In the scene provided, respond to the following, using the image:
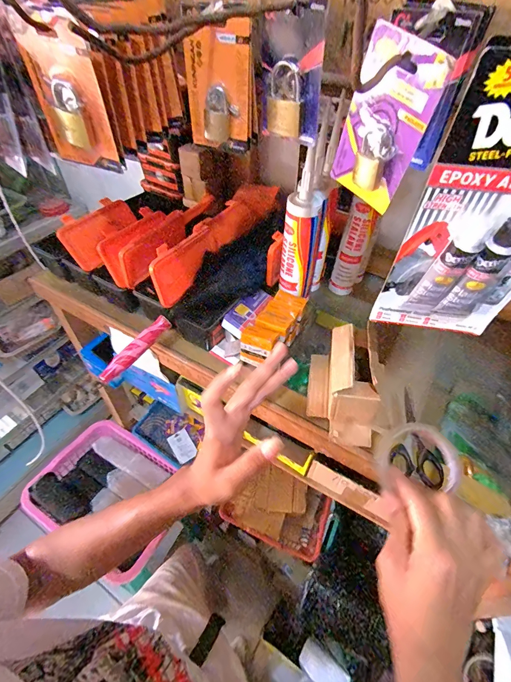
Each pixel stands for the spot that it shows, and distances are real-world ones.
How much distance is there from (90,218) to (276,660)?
56.59 inches

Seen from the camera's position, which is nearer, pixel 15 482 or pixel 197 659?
pixel 197 659

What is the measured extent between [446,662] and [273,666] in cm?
119.3

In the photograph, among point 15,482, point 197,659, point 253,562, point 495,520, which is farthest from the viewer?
point 15,482

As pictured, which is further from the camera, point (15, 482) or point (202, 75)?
point (15, 482)

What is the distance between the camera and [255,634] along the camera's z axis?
1154 millimetres

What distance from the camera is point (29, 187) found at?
1.036m

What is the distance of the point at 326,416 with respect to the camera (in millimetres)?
456

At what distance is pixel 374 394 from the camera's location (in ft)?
1.344

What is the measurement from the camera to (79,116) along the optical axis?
27.1 cm

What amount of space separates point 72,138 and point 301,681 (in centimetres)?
152.2

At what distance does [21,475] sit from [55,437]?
0.197m

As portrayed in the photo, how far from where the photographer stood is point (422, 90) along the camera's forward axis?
0.179 metres

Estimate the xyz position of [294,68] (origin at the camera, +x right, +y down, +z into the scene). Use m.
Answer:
(0.031, -0.215, 0.261)

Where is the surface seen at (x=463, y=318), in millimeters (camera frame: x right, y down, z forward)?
(174, -19, 277)

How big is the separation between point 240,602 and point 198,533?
28.1 centimetres

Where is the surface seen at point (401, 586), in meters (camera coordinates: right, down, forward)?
(0.121, 0.204, 0.274)

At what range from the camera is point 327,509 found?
740 millimetres

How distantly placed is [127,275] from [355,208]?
383mm

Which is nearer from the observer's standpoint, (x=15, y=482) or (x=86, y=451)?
(x=86, y=451)

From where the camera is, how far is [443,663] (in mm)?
254

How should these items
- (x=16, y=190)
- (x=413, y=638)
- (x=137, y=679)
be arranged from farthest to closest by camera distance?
(x=16, y=190) → (x=137, y=679) → (x=413, y=638)

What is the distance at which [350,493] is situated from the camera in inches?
25.21
